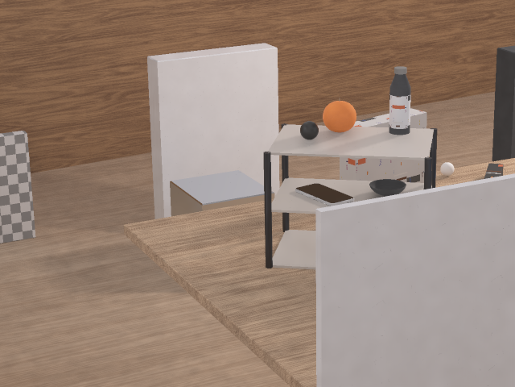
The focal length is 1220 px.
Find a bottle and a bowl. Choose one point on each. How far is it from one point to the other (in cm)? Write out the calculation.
Bottle: pixel (400, 102), depth: about 291.7 cm
Bowl: pixel (387, 186), depth: about 298.9 cm
Offset across the image: about 20.1 cm
Depth offset = 298.9 - 291.7 = 7.2 cm
Straight-line distance = sqrt(offset across the image^2 + depth offset^2) = sqrt(20.1^2 + 7.2^2) = 21.4 cm
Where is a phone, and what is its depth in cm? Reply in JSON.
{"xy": [324, 194], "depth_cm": 293.7}
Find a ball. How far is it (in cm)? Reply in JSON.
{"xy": [309, 130], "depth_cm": 289.0}
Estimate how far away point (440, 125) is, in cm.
699.6
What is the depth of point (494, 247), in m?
2.320
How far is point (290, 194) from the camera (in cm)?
296.8
